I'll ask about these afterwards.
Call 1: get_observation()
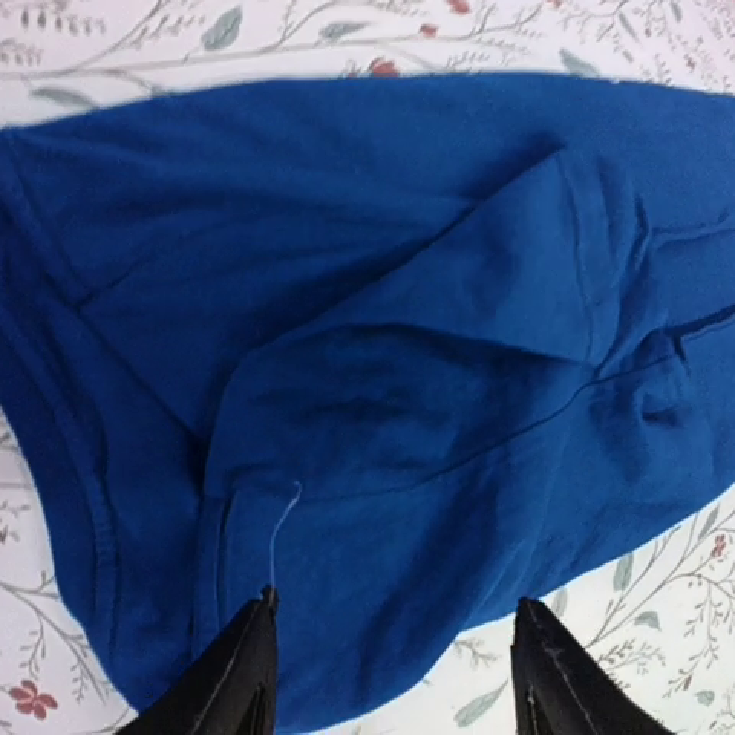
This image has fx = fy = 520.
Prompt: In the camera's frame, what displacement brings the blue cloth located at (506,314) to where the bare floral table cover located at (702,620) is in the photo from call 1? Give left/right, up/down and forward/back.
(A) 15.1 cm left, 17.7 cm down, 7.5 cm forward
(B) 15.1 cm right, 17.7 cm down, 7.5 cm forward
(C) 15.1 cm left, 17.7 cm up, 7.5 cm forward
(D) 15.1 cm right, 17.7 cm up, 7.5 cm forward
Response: (B)

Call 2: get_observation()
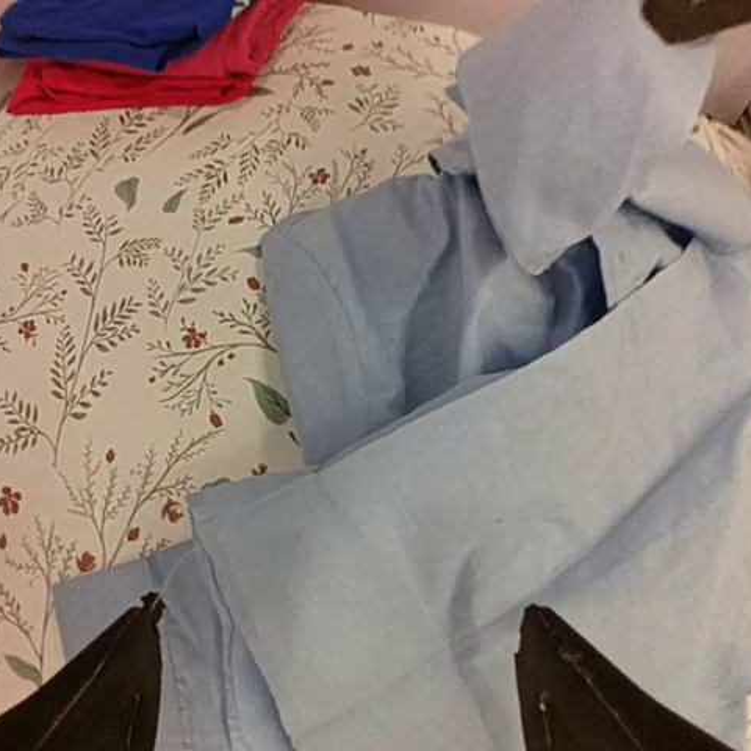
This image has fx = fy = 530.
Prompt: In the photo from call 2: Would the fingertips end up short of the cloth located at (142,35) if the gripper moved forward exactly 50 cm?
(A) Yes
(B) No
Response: (B)

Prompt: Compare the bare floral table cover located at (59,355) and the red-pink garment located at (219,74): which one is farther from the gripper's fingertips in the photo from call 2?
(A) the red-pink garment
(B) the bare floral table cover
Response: (A)

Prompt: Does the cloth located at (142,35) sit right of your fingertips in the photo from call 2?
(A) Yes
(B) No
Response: (B)

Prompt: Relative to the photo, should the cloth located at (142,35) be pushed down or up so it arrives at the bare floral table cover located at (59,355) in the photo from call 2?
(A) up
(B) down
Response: (B)

